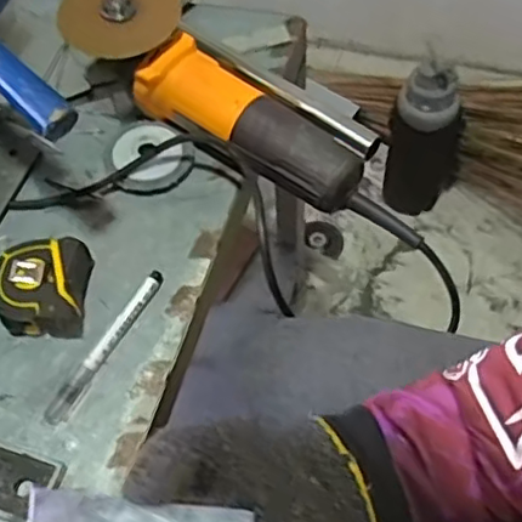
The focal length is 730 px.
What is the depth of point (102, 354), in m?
0.534
